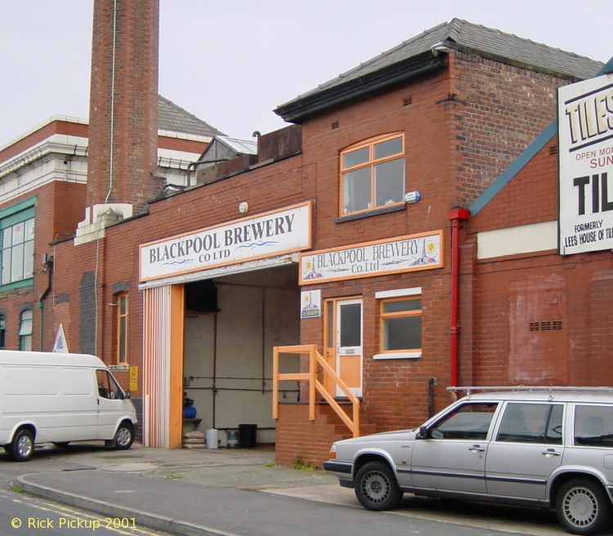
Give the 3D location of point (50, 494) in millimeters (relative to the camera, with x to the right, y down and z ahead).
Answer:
(-3602, 3188, 12938)

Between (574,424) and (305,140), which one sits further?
(305,140)

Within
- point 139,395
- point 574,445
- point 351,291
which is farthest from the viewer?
point 139,395

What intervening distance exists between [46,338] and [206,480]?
15.5 m

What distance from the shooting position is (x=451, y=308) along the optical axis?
14.6 meters

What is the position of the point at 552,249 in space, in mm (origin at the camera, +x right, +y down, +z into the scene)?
(3594, -269, 13469)

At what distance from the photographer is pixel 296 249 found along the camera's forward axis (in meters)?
18.0

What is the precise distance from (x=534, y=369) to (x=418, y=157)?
420 centimetres

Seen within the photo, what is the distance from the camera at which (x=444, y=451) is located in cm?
1103

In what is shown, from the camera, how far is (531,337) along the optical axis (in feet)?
44.9

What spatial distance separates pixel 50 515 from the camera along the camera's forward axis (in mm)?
11305

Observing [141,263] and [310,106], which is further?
[141,263]

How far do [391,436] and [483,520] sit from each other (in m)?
1.51

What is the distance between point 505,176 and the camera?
14.2 metres

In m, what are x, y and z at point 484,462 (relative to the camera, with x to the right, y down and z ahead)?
(2.04, 2.24, 10.59)

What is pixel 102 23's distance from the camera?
88.0 feet

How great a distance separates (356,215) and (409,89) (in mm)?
2419

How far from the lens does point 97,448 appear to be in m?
21.6

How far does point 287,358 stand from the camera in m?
25.4

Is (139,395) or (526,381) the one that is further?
(139,395)

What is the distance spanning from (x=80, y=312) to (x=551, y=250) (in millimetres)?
16410

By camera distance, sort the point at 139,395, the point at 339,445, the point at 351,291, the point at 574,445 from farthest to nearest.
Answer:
the point at 139,395 > the point at 351,291 > the point at 339,445 > the point at 574,445

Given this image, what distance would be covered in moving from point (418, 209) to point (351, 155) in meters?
2.23
